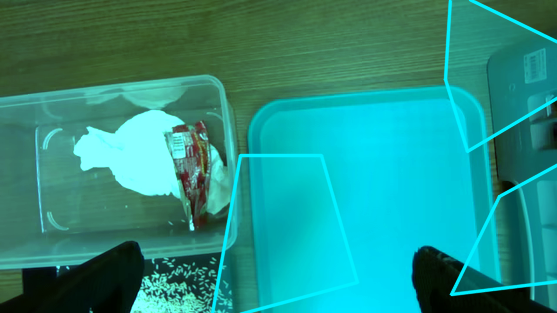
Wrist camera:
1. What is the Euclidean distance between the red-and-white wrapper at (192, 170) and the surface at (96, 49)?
Approximately 9.6 inches
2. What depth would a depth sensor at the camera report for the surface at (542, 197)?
Approximately 12.2 inches
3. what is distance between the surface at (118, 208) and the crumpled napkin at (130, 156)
Approximately 3.4 inches
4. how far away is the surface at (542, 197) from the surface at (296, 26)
Approximately 14.2 inches
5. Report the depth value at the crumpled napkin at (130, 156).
Approximately 14.4 inches
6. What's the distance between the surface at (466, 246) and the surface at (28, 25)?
Approximately 27.4 inches
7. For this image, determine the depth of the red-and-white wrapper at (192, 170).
Approximately 14.0 inches
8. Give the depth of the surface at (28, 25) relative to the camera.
Approximately 16.5 inches
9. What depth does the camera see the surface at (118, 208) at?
Approximately 15.7 inches
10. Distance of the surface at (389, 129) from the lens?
Approximately 14.9 inches
